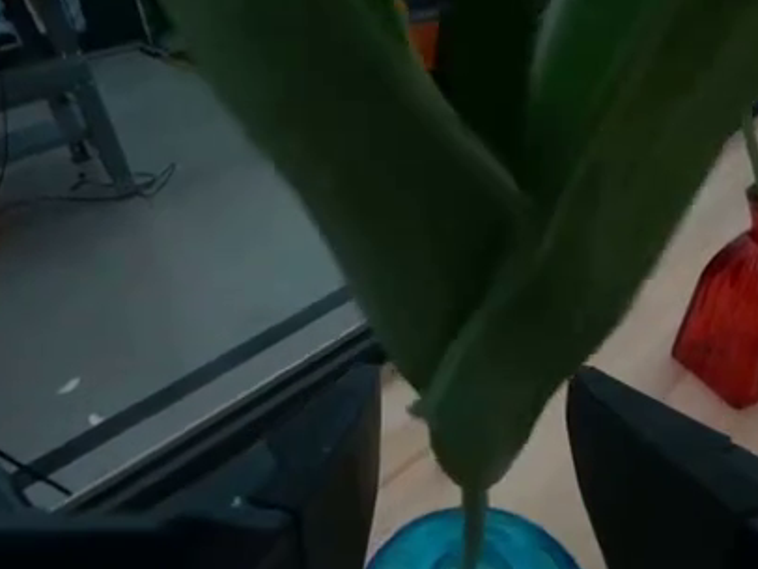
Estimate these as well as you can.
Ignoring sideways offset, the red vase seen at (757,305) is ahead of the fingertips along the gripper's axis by 7.2 inches.
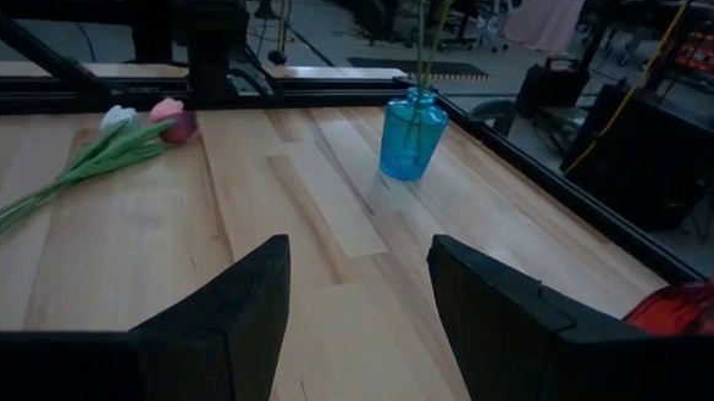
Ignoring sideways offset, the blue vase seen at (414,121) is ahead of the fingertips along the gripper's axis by 12.8 inches.
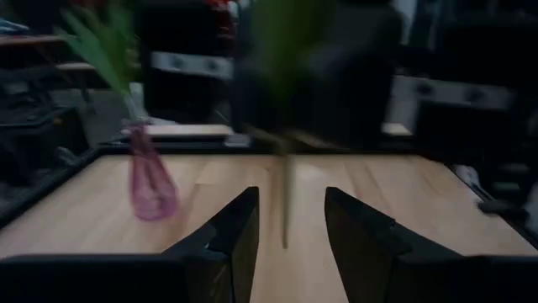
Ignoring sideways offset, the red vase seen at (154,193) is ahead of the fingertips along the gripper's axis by 10.4 inches.
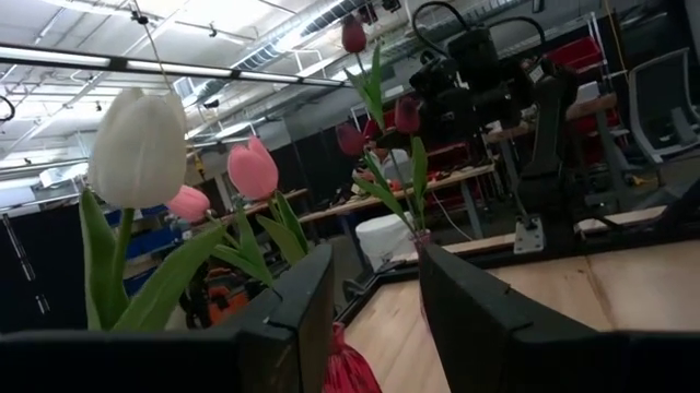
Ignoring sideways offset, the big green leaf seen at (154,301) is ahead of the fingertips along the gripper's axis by 0.7 inches.
